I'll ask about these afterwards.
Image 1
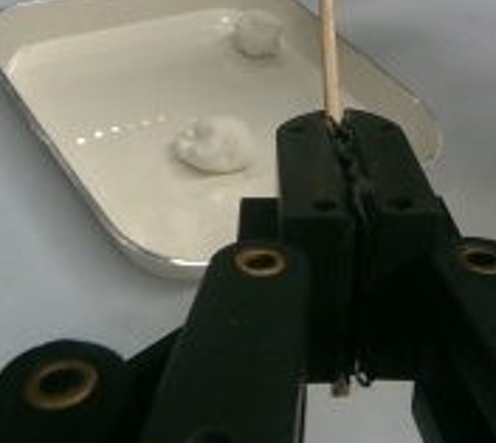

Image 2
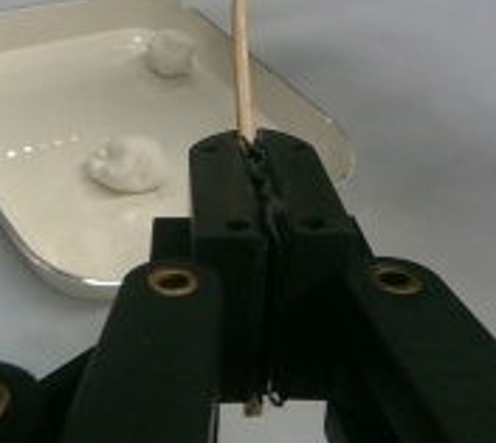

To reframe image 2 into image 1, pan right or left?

Left.

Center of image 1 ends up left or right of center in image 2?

Left.

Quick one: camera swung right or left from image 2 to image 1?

Left.

